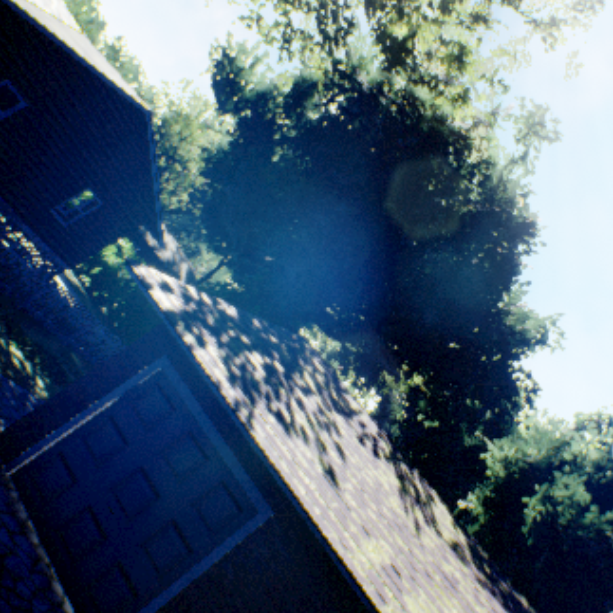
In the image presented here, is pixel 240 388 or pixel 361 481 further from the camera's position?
pixel 361 481

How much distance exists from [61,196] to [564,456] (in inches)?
1522

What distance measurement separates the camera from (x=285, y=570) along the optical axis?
9.24 m

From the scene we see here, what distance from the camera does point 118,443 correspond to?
10775 millimetres

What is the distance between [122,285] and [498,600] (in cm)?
3100

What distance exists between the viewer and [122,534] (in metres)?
10.0

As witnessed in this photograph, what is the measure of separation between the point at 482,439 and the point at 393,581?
203 ft

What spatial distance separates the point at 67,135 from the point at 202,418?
14.7 meters

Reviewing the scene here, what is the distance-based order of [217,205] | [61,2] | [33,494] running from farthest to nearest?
[217,205]
[61,2]
[33,494]

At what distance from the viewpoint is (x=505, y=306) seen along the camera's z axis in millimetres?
38613

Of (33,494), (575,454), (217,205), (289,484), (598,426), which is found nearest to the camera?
(289,484)

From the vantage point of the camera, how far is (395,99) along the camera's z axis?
34.6 meters

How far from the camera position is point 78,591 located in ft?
32.1

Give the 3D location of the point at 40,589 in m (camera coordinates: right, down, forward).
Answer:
(-3.57, 3.89, 9.24)

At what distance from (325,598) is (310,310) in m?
27.3

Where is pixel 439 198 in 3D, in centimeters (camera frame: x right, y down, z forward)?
(760, -612, 3324)

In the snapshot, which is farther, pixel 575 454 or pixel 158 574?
pixel 575 454

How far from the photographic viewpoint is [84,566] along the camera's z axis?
9.93m

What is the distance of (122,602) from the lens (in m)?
9.57

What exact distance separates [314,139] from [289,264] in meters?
7.76

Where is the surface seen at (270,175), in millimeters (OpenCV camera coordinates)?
(-1751, -7161, 33312)

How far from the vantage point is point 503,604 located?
11.4 meters

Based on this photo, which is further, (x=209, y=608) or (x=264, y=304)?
(x=264, y=304)
